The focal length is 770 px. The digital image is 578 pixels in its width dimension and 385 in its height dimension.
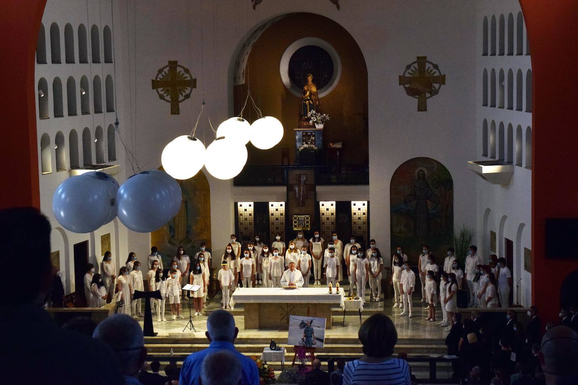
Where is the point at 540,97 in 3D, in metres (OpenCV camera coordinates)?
(4.10, -1.56, 12.51)

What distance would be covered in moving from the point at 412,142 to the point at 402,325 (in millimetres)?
6278

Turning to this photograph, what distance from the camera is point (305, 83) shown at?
25109mm

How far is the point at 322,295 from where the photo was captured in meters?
18.2

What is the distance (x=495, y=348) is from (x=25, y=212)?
47.0ft

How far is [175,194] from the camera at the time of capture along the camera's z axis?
830 centimetres

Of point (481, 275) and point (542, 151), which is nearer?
point (542, 151)

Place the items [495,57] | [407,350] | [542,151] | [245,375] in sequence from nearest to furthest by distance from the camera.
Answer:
[245,375] < [542,151] < [407,350] < [495,57]

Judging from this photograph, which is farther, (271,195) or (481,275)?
(271,195)

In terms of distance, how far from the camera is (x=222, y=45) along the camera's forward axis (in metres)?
23.2

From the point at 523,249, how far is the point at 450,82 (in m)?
6.50

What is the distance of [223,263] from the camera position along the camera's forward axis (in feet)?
67.3

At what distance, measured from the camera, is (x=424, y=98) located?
2286cm

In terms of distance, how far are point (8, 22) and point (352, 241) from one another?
12.5 m

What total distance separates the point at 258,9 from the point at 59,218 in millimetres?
15991

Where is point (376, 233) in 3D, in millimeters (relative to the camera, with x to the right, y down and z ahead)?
(2650, 1245, 23250)

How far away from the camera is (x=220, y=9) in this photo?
75.9 feet

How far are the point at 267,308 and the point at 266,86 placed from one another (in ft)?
29.5

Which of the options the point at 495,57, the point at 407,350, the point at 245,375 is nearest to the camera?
the point at 245,375

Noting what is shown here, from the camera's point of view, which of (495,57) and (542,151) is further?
(495,57)

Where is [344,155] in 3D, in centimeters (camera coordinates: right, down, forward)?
(182, -120, 2495)

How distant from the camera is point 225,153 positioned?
390 inches

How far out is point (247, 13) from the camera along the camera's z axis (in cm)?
2306
